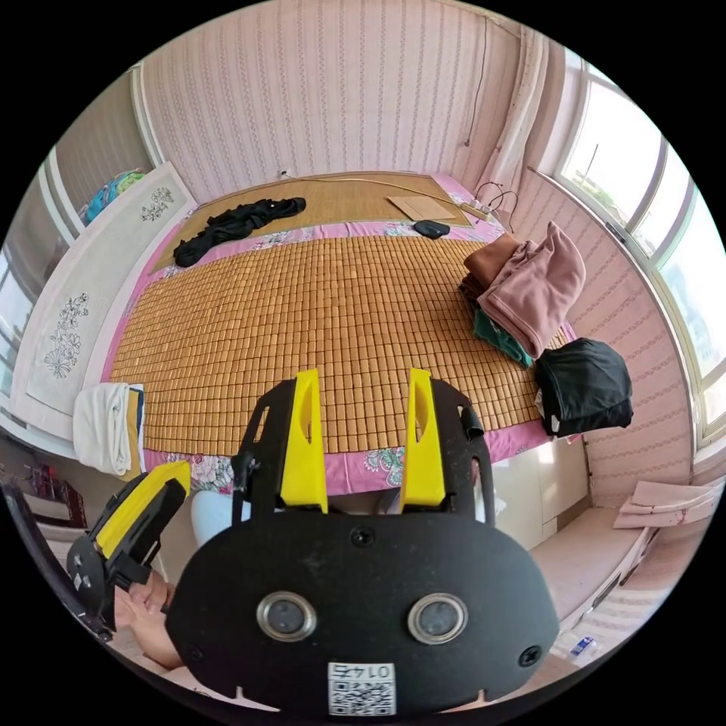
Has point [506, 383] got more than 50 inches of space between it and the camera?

nope

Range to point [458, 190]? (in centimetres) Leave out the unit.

128.5

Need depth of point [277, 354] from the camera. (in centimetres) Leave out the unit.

64.3

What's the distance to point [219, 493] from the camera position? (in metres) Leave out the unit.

0.494

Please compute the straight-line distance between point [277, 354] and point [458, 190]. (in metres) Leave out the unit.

1.909

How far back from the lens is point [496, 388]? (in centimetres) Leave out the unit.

61.8

